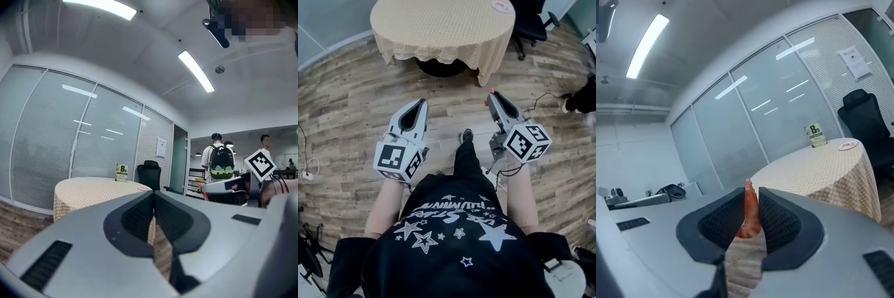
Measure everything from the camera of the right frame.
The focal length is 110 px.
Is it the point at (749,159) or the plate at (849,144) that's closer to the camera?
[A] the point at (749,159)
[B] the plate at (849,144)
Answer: [B] the plate at (849,144)
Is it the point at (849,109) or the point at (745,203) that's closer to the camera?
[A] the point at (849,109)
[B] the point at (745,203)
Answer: [B] the point at (745,203)
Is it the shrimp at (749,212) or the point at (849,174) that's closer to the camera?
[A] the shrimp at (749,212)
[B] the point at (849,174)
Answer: [A] the shrimp at (749,212)
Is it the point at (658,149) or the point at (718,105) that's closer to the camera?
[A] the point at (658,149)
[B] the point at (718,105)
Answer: [B] the point at (718,105)
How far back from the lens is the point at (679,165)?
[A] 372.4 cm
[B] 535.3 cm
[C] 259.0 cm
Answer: [C] 259.0 cm
